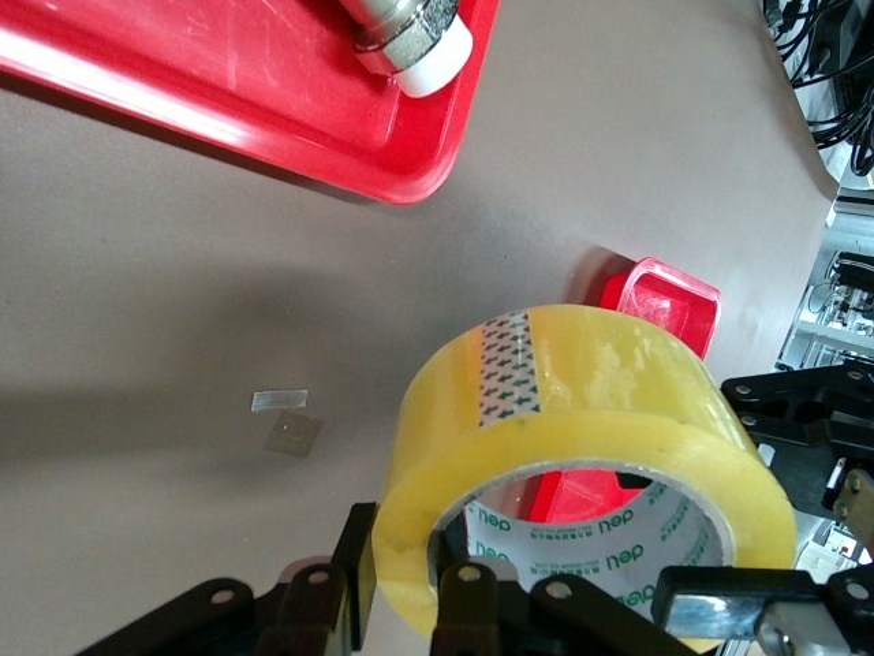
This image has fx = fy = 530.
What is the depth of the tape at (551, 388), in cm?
12.4
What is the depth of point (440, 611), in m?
0.103
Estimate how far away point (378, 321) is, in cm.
31.5
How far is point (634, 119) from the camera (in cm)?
44.3
